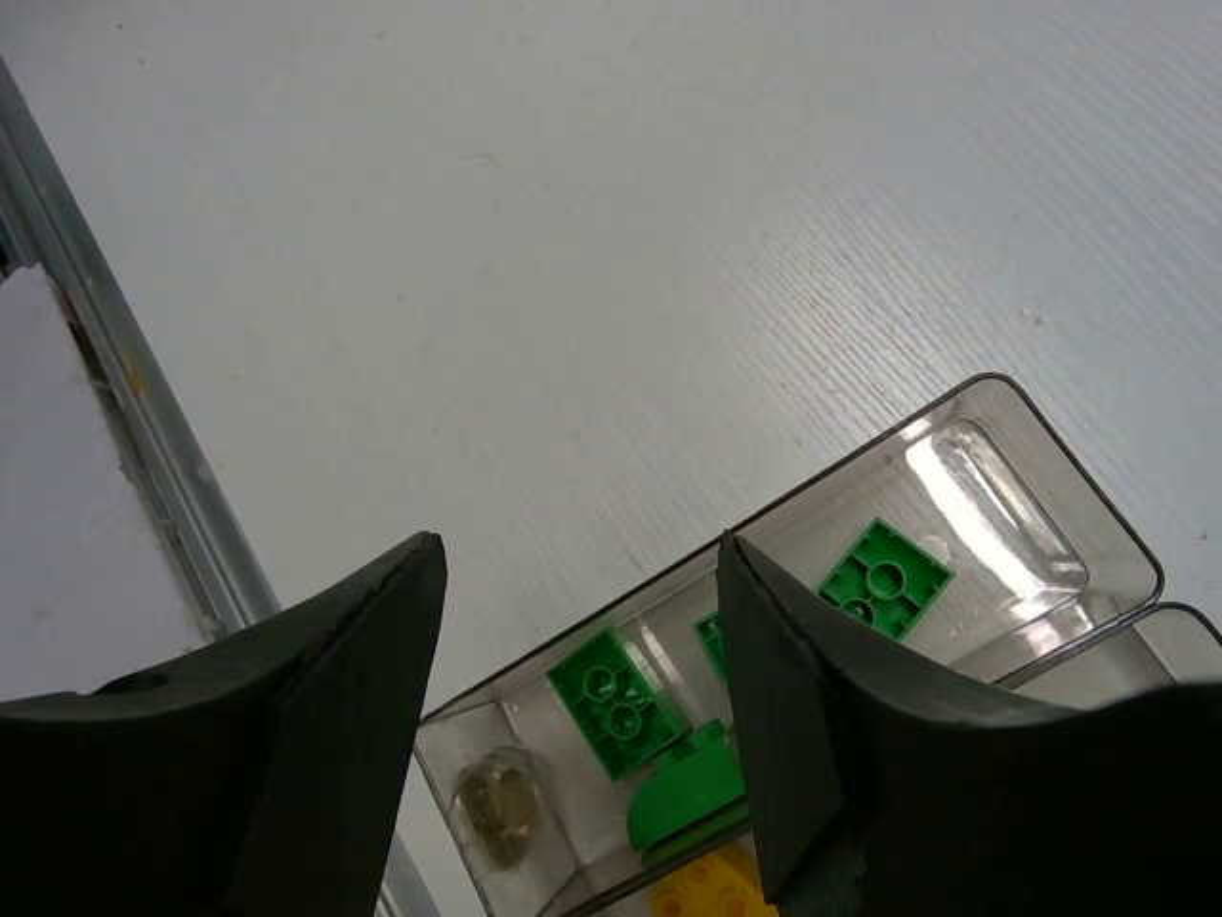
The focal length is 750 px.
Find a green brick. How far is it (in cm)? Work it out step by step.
Position in the image: (884, 581)
Endpoints: (847, 555), (925, 613)
Apparent size = sqrt((925 - 847)^2 + (613 - 555)^2) = 97 px
Physical size ≈ 3.1 cm
Depth = focal length * physical size / apparent size = 750 * 3.1 / 97 = 24.0 cm
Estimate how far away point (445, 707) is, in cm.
29.7
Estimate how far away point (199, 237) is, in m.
0.402
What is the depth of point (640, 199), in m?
0.326
